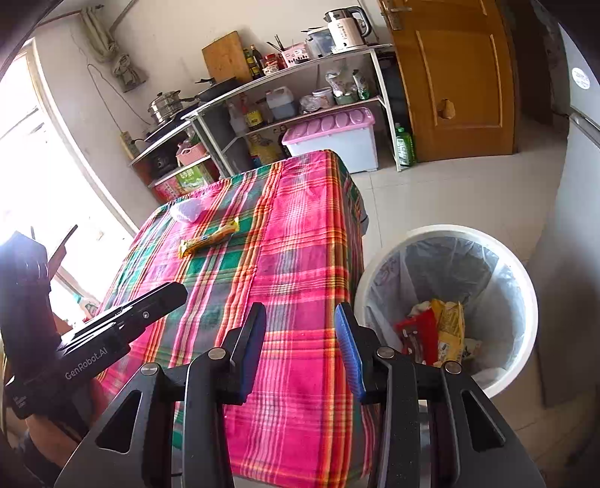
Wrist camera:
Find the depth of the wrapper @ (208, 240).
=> ~0.370 metres
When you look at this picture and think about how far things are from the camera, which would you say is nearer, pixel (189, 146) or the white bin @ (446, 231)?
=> the white bin @ (446, 231)
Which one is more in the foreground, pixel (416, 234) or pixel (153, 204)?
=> pixel (416, 234)
